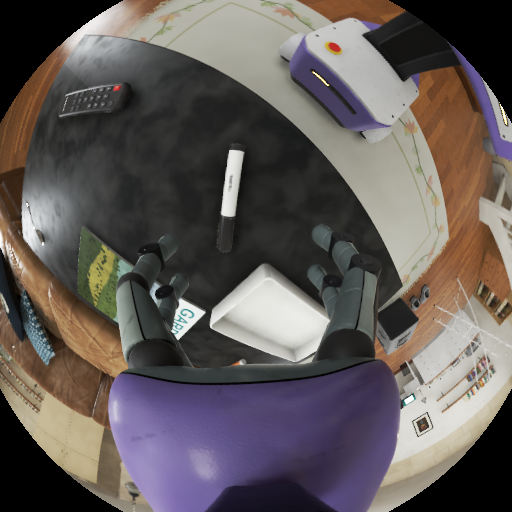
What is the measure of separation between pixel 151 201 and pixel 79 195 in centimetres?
15.9

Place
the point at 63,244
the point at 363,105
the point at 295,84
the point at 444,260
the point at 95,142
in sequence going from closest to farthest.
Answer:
the point at 95,142
the point at 63,244
the point at 363,105
the point at 295,84
the point at 444,260

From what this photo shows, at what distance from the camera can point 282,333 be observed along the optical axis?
344 millimetres

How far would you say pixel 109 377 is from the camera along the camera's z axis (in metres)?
0.564

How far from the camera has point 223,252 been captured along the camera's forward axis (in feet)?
0.796

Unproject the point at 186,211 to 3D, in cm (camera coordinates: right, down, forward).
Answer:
(-9.1, -5.8, 20.9)

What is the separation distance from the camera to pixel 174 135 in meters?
0.159

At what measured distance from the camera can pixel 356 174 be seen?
56.9cm

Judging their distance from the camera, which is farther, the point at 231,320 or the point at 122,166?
the point at 231,320

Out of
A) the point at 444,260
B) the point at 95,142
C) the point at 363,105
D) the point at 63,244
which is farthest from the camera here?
the point at 444,260

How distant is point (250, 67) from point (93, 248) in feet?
2.346

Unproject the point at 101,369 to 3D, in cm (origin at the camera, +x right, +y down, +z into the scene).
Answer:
(-88.2, 64.8, 55.1)

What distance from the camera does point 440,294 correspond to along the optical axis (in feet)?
3.779

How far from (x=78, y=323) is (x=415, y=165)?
1.601m

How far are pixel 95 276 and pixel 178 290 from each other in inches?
11.17

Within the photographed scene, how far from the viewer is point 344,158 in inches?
21.17

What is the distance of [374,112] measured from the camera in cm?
25.6

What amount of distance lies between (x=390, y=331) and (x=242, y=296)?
121.8 centimetres

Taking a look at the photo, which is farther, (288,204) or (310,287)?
(310,287)

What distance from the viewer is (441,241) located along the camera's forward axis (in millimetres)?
773

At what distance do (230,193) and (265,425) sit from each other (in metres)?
0.197

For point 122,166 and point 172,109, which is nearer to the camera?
point 172,109

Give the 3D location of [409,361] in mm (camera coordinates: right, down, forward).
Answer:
(3725, 2560, 2458)
